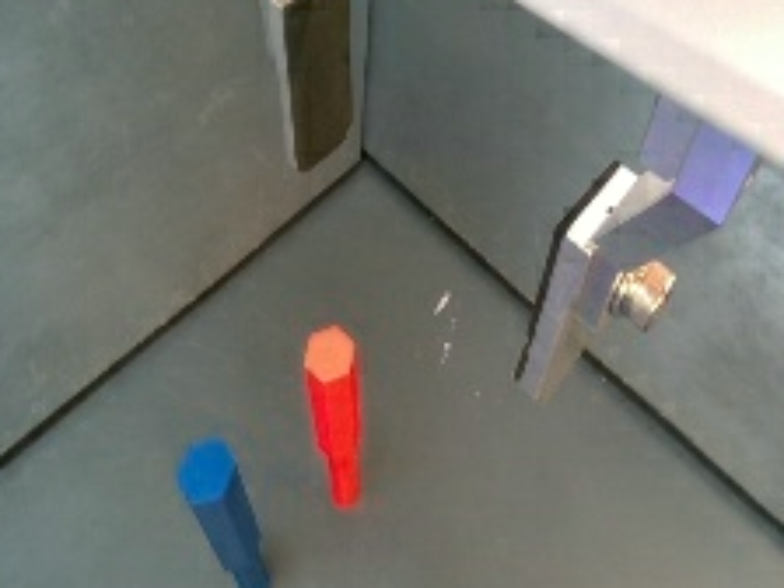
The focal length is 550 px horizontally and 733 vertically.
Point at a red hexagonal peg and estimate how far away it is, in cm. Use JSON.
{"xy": [330, 358], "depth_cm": 23.3}
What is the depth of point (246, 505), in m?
0.231
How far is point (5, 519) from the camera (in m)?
0.306
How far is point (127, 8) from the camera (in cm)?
34.2
